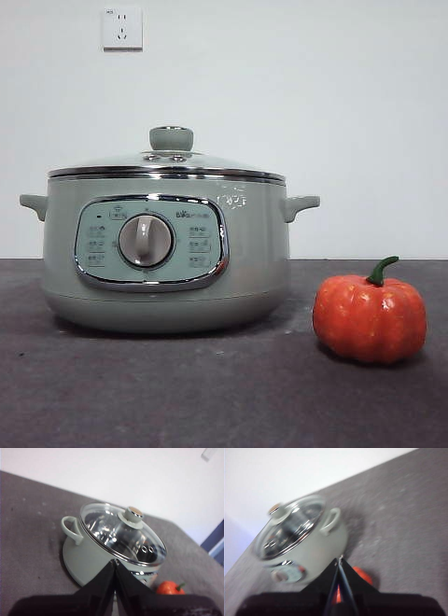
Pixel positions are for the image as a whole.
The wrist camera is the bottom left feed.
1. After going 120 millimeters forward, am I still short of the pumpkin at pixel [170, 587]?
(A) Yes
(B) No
A
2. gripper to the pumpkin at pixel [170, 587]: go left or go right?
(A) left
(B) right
B
